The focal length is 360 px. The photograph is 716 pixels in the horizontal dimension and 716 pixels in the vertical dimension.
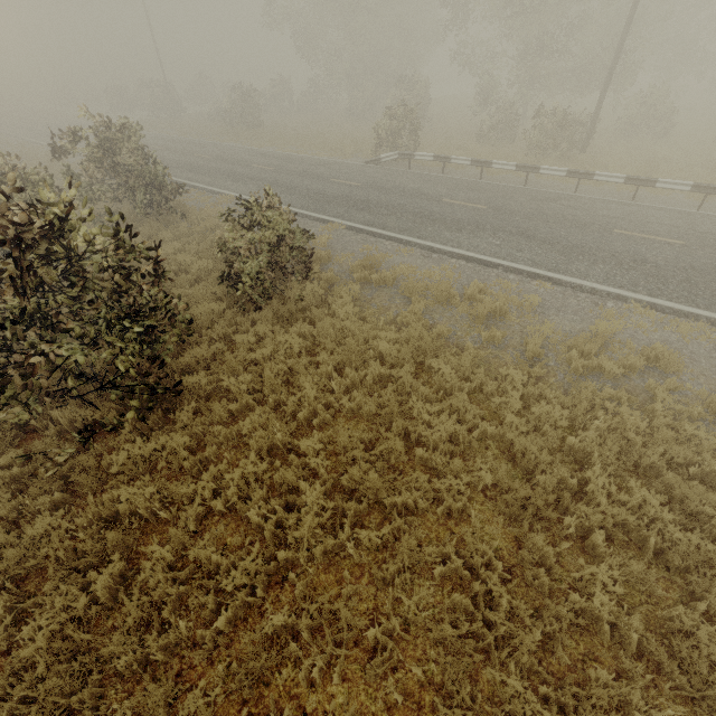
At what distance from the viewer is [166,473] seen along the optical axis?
548 cm

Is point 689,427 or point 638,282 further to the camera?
point 638,282

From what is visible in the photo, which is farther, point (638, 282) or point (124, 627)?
point (638, 282)

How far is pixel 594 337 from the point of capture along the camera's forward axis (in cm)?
757

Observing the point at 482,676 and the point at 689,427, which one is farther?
the point at 689,427

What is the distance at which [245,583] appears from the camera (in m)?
4.38

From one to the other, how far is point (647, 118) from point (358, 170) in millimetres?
17606

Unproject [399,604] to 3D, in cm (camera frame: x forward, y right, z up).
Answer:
(422, 49, -291)

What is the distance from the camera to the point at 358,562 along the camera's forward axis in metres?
4.58

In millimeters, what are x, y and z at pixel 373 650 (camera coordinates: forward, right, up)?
(3912, 165, -3197)

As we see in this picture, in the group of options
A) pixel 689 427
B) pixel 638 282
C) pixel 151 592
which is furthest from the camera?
pixel 638 282

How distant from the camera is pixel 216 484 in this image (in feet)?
17.0

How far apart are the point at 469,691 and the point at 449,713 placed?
59 cm

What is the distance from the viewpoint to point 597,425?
5.87 m

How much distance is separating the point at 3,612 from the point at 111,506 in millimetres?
1380

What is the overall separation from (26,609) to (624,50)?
107 feet

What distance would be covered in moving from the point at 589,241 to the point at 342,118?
97.4ft

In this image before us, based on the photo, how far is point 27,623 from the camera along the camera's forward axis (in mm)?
4230

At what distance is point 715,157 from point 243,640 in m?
26.7

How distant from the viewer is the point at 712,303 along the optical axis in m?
8.00

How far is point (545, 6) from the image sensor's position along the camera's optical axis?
19375 mm

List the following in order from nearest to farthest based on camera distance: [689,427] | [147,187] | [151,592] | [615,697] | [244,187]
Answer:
[615,697]
[151,592]
[689,427]
[147,187]
[244,187]

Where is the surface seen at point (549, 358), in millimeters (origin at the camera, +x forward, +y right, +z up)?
(7145, 3829, -11)
